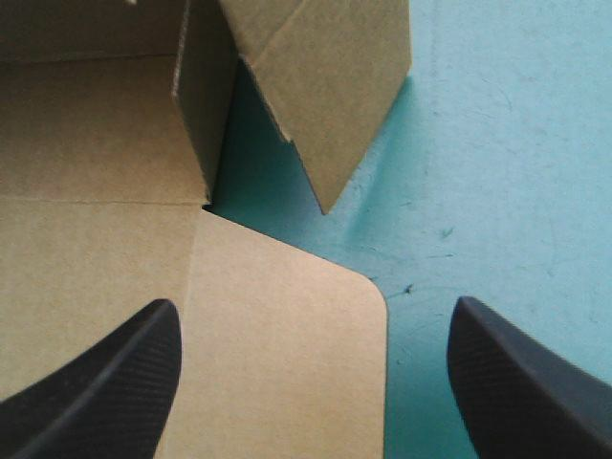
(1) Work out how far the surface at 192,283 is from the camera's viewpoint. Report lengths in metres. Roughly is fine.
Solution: About 0.24 m.
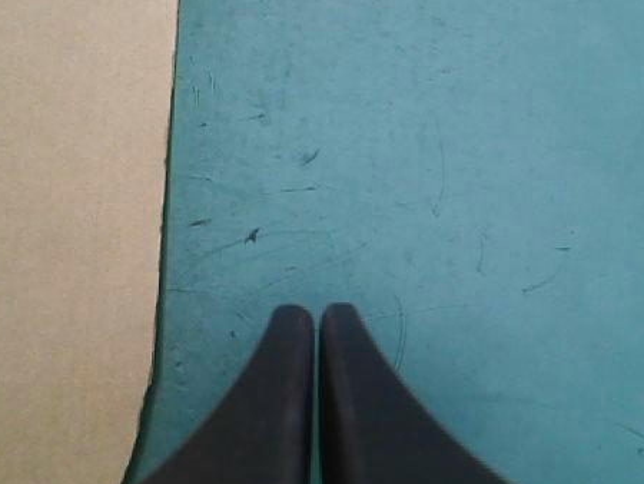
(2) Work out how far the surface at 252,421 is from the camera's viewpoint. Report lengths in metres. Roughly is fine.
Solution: About 0.08 m.
